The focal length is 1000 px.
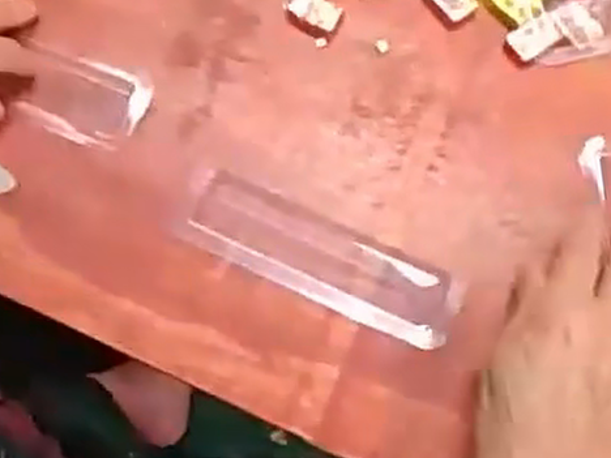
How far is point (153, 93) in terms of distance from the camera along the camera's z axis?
49.9 cm

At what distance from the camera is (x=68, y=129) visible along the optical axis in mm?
491

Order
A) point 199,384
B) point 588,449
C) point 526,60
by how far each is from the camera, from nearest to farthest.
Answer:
point 588,449
point 199,384
point 526,60

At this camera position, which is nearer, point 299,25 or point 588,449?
point 588,449

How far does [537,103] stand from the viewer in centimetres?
50.1

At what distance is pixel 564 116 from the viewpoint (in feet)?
1.626

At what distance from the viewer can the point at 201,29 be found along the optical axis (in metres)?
0.509

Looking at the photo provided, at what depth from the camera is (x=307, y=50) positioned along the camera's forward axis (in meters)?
0.510

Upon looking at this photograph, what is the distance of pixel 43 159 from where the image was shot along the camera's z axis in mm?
487

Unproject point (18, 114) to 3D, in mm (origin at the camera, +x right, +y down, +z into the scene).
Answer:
(-141, -56, 488)

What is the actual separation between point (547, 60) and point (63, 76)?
24.2 cm

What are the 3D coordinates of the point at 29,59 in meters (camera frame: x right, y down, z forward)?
(-0.136, -0.083, 0.489)

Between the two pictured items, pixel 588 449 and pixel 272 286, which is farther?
pixel 272 286

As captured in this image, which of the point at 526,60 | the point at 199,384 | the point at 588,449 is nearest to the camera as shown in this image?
the point at 588,449

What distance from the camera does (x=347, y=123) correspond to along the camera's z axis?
0.498 m

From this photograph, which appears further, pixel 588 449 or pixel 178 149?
pixel 178 149

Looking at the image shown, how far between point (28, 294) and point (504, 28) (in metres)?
0.271

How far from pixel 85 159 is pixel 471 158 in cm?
18.9

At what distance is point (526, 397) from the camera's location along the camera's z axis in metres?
0.410

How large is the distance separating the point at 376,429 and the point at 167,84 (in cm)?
19.8

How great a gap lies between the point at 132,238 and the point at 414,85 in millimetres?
160

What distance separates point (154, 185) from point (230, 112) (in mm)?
53

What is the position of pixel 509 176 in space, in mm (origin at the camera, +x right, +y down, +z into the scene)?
(99, -25, 488)
